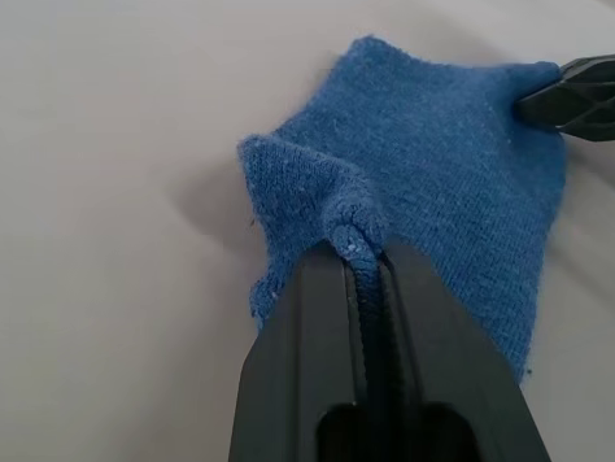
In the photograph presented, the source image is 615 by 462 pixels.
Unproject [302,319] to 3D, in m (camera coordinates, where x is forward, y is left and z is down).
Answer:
(0.069, 0.001, 0.012)

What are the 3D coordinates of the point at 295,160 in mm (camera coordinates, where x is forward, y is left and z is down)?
(110, 3, -15)

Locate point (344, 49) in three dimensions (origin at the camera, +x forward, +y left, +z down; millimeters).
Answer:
(176, -13, -63)

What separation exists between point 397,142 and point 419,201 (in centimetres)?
2.2

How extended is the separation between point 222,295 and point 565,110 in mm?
141

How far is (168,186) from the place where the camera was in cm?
11.9

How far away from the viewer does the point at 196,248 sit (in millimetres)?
111

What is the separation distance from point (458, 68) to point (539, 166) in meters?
0.045

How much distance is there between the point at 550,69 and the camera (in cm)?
18.6

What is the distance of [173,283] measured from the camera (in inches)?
4.09

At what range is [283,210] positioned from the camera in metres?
0.107

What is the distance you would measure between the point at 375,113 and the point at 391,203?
3.6 centimetres

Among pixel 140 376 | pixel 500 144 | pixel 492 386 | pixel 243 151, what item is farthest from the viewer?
pixel 500 144

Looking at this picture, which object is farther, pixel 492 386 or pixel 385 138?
pixel 385 138

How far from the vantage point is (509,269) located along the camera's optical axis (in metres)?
0.126

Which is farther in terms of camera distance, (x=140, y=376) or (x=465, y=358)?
(x=140, y=376)

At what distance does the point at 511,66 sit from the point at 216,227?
0.440 ft

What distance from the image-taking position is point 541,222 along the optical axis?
15.1cm

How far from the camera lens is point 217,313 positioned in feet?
0.336

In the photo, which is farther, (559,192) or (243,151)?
(559,192)

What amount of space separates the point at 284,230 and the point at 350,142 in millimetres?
42

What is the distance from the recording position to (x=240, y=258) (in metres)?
0.112

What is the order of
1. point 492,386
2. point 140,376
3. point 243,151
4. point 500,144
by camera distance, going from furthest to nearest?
1. point 500,144
2. point 243,151
3. point 140,376
4. point 492,386
